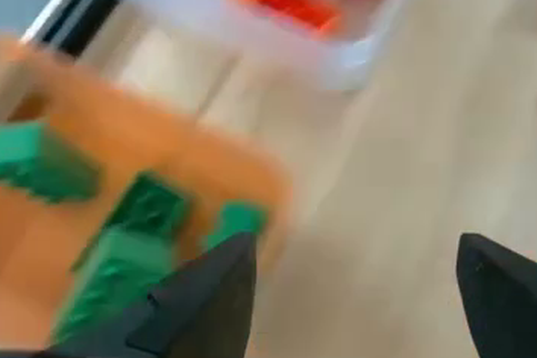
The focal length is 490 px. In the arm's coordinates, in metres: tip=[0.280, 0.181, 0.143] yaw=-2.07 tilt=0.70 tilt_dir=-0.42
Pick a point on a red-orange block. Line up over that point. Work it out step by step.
Red-orange block: pixel (292, 0)
Going straight down, the gripper lands at: (362, 310)
Gap right in the image ≈ -0.036 m
Gap up in the image ≈ 0.177 m
Image right, in the arm's axes = (cos(yaw), sin(yaw)) = (cos(-2.07), sin(-2.07)) = (-0.479, -0.878)
Image up, in the arm's axes = (-sin(yaw), cos(yaw)) = (0.878, -0.479)
Move = gap right * image right + gap up * image up = -0.036 * (-0.479, -0.878) + 0.177 * (0.878, -0.479) = (0.173, -0.053) m
Goal = tip + move = (0.280, 0.181) + (0.173, -0.053) = (0.453, 0.128) m
Length of the move = sqrt(0.173^2 + (-0.053)^2) = 0.181 m
Lined up already (within 0.02 m)? 0.181 >= 0.02, so no
